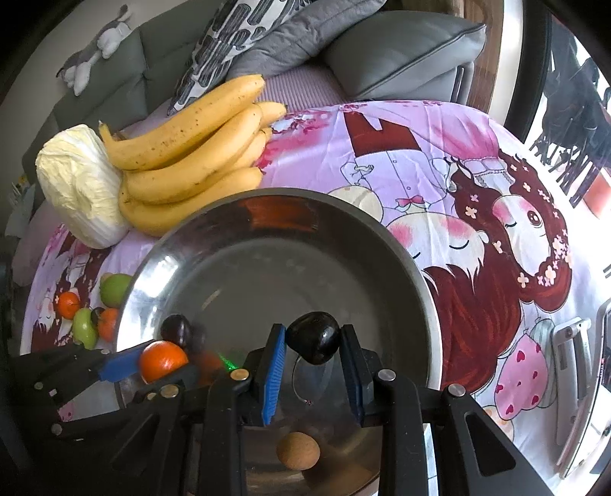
As the camera sees it, how much left or right, up or down, and forward or back does the pink cartoon-print cloth at 499,247 need to travel to get to the steel bowl at 259,259? (in mm)
Answer:
Left: 204 mm; down: 11 mm; forward: 37 mm.
What vertical direction in the picture is the pink cartoon-print cloth at 499,247 from the small brown round fruit at 298,451, up or down?
Answer:
Up.
To reach the pink cartoon-print cloth at 499,247, does the dark cherry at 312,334 need to go left or right, judging by the image?
Answer:
Right.
To reach the pink cartoon-print cloth at 499,247, which way would the small brown round fruit at 298,451 need to slide across the image, right or left?
Answer:
Right.
Does the dark cherry stay within the width that fits between gripper fingers opened to 60 mm? (yes/no)
Answer:
Yes.
Would a robot that picked up the small brown round fruit at 298,451 and carried it to the steel bowl at 259,259 need to move it farther from the camera or closer to the camera?
Answer:
Farther.
Against the pink cartoon-print cloth at 499,247, is the dark cherry down or up in the picture?
Answer:
Down.
